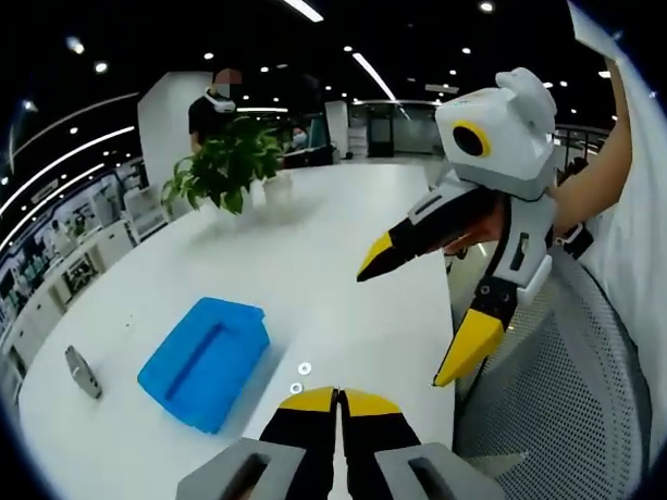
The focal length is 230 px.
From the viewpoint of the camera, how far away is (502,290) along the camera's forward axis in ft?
0.320

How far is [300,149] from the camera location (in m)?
1.762

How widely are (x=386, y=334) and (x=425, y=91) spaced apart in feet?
20.875

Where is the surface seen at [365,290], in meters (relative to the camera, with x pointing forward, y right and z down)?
(0.364, 0.051, 0.066)

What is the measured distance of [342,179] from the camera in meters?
1.120

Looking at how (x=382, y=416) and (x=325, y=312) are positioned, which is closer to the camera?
(x=382, y=416)

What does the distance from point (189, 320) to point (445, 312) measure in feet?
1.227

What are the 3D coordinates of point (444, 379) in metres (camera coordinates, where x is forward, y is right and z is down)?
(0.098, 0.060, 0.068)

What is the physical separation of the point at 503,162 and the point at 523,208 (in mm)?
32

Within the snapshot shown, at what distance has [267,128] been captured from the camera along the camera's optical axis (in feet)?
2.034

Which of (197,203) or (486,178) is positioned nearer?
(486,178)

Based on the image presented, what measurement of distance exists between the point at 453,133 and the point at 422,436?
25.7 centimetres

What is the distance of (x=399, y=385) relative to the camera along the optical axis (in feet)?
0.700

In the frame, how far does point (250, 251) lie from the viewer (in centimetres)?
53.1

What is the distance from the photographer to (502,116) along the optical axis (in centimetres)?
8.1

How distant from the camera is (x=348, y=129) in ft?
17.929

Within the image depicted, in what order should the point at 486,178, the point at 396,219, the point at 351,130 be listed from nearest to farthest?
the point at 486,178 < the point at 396,219 < the point at 351,130

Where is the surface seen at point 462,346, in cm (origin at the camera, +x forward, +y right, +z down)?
(9.9, 6.8, 4.9)

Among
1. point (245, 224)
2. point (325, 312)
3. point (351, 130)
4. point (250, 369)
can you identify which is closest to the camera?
point (250, 369)

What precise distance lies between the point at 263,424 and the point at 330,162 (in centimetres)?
187.1

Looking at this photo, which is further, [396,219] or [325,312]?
[396,219]

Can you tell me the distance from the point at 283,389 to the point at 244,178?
0.553 meters

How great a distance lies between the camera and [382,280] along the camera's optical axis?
0.382 metres
